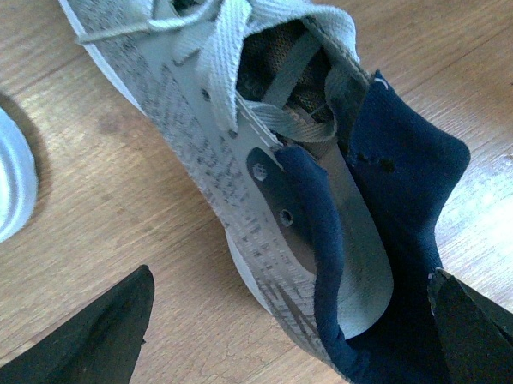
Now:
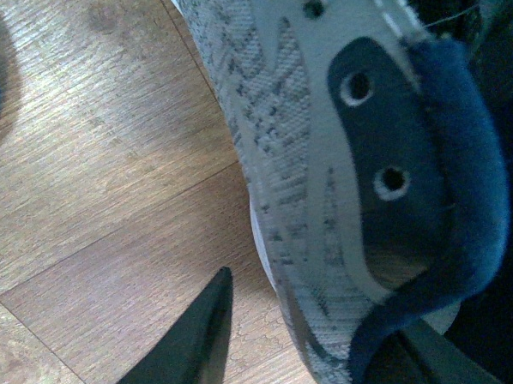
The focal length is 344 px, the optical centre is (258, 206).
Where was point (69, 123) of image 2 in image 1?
[86, 200]
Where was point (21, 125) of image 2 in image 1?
[52, 204]
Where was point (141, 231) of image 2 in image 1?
hidden
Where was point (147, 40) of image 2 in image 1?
[142, 136]
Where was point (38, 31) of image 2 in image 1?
[63, 137]
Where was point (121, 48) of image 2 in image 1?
[123, 144]
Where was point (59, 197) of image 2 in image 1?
[80, 255]
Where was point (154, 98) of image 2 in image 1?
[149, 176]
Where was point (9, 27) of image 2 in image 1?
[43, 137]
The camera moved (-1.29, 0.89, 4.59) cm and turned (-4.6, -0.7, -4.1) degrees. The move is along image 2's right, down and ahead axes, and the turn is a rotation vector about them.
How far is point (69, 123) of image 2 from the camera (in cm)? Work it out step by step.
In image 1: (86, 200)
Lens distortion: small
Without the rotation = (86, 200) rotated by (4.6, 0.7, 4.1) degrees = (92, 160)
Disparity in y = 160 - 123 = 37 px
Pixels from centre = 160 - 206 = -46 px
Depth = (focal length · move down - pixels from centre · move ahead) / disparity = (344 · 0.89 - (-46) · 4.59) / 37 = (306.16 - (-211.14)) / 37 = 517.3 / 37 = 14.0 cm
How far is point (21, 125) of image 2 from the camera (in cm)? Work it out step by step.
In image 1: (52, 204)
Lens distortion: small
Without the rotation = (52, 204) rotated by (4.6, 0.7, 4.1) degrees = (58, 162)
Disparity in x = 58 - 21 = 37 px
Pixels from centre = 58 - 258 = -200 px
Depth = (focal length · move right - pixels from centre · move ahead) / disparity = (344 · (-1.29) - (-200) · 4.59) / 37 = (-443.76 - (-918)) / 37 = 474.24 / 37 = 12.8 cm
